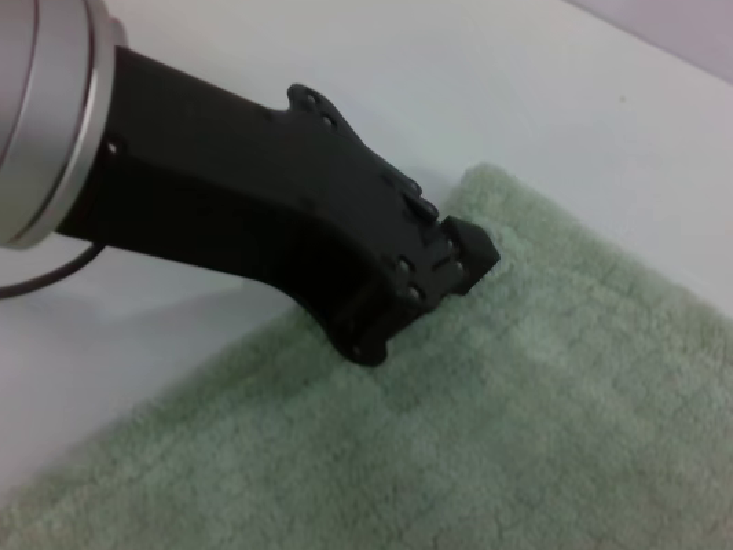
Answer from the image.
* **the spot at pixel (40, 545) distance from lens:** 9 in
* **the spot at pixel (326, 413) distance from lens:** 10 in
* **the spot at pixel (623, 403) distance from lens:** 10 in
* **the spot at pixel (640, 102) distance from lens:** 14 in
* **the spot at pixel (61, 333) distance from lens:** 11 in
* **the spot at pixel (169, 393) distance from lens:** 10 in
